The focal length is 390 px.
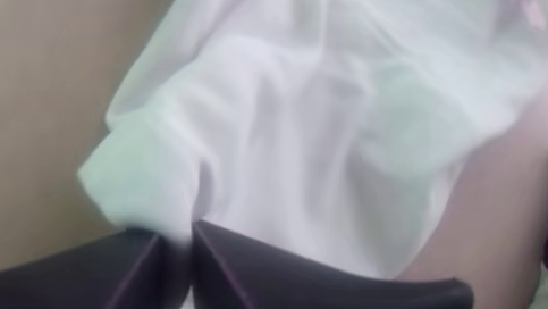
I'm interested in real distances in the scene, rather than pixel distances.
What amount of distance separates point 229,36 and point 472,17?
179 mm

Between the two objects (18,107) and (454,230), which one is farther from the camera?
(454,230)

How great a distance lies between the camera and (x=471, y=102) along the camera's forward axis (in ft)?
0.66

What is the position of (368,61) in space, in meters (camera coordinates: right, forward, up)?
(0.048, 0.186, 0.044)

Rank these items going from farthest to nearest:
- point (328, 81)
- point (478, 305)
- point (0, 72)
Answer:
point (478, 305)
point (328, 81)
point (0, 72)

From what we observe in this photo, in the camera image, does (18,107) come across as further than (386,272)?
No

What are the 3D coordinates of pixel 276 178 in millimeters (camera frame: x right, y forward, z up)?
(1, 162, -10)

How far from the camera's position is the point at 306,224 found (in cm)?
16.5

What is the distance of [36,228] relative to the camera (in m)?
0.13

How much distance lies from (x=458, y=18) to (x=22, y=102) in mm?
254

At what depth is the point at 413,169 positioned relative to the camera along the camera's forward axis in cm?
17.8

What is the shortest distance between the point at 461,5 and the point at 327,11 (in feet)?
0.39

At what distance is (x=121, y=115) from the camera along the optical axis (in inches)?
5.82

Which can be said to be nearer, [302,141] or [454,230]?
[302,141]

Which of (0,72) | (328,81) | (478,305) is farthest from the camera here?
(478,305)

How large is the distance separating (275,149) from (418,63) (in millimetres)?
96

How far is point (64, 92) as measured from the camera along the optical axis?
141 mm

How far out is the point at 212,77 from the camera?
14.8 cm

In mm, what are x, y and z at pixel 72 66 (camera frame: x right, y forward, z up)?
(-83, 144, 37)

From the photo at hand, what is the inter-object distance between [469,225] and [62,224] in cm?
22.4

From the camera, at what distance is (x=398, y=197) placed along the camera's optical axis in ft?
0.58

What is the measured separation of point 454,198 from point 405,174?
0.214 feet

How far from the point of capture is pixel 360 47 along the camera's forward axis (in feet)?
0.61
